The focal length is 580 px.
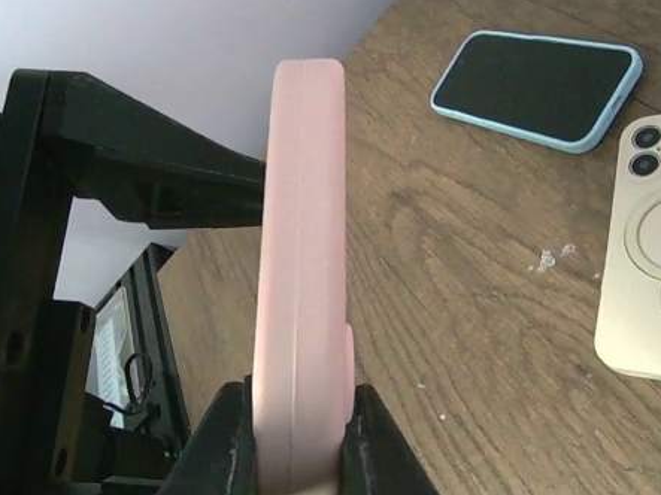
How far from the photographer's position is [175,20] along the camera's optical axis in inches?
23.29

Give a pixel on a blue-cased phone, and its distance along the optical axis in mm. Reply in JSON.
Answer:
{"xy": [537, 91], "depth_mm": 408}

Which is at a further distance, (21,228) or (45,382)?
(45,382)

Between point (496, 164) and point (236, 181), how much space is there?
31.6 cm

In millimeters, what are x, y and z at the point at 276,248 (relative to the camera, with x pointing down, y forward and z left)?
(0, 84, 8)

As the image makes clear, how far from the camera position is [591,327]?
0.335 meters

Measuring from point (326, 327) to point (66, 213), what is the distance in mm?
103

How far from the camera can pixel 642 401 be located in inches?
11.97

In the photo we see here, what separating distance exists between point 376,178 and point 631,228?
223 mm

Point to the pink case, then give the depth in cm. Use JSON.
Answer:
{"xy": [303, 270], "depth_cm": 8.2}

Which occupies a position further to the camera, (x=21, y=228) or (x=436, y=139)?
(x=436, y=139)

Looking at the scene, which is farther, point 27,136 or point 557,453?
point 557,453

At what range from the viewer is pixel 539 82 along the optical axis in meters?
0.409

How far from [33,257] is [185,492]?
91 millimetres

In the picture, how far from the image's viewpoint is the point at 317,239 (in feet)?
0.274

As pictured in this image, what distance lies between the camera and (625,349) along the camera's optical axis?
30.8 cm

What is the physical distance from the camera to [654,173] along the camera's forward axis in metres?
0.331

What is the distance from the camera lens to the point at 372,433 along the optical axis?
0.260 ft

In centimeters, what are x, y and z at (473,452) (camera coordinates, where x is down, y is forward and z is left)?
(11.9, 35.2, -8.3)
